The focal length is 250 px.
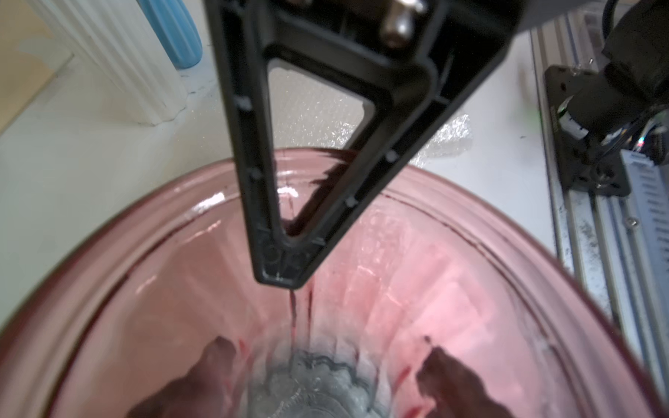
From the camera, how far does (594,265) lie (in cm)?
26.7

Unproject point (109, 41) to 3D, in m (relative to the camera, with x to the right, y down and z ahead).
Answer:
(-0.222, -0.154, 0.239)

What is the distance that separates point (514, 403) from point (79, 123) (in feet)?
1.68

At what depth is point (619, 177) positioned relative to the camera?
0.30 metres

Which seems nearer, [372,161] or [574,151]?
[372,161]

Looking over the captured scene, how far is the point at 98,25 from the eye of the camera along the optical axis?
22.7 centimetres

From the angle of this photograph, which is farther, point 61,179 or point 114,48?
point 61,179

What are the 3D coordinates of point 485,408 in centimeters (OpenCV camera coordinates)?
(3.9, 4.8, 6.4)

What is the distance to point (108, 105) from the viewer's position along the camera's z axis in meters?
0.34

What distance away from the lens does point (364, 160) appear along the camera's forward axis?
6.9cm

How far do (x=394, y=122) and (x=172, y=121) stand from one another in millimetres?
364

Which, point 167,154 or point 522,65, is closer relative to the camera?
point 167,154

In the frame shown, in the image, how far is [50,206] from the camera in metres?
0.28

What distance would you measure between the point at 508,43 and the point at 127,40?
0.34 m

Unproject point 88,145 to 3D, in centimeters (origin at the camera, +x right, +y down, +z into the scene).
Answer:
(-31.8, -7.7, 31.0)

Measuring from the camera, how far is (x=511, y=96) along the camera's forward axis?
364 millimetres

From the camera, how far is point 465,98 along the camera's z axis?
58mm

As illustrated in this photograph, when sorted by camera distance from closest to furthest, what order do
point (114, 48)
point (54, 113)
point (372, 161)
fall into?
point (372, 161) < point (114, 48) < point (54, 113)

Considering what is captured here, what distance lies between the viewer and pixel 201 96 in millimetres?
348

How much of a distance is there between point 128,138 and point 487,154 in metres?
0.46

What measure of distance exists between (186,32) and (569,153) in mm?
517

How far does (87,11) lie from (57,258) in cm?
23.0

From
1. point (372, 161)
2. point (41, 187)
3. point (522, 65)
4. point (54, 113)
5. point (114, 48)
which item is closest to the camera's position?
point (372, 161)
